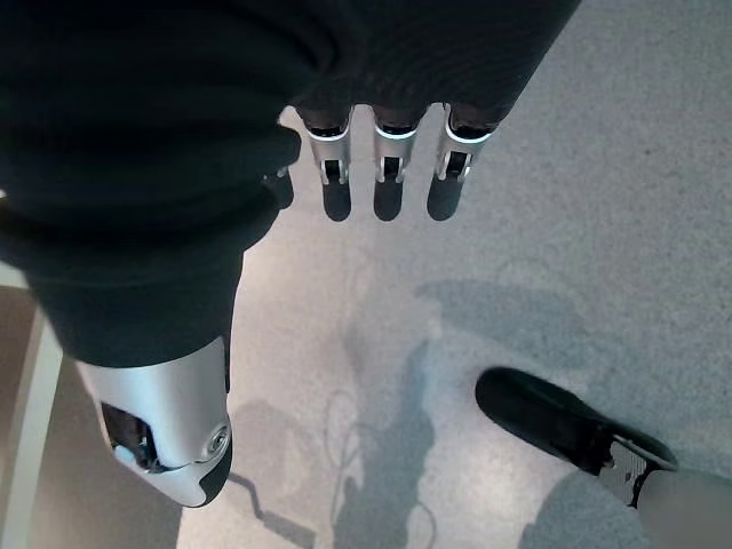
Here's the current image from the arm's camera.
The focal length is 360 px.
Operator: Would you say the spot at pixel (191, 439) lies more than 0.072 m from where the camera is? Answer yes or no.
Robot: yes
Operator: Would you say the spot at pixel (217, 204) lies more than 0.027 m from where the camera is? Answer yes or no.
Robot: yes
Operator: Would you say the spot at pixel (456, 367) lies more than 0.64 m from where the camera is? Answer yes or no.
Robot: no
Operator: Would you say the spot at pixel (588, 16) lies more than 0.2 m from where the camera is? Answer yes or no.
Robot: yes
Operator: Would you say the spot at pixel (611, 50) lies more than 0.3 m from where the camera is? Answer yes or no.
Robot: yes
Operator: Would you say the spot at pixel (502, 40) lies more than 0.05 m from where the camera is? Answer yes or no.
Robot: yes
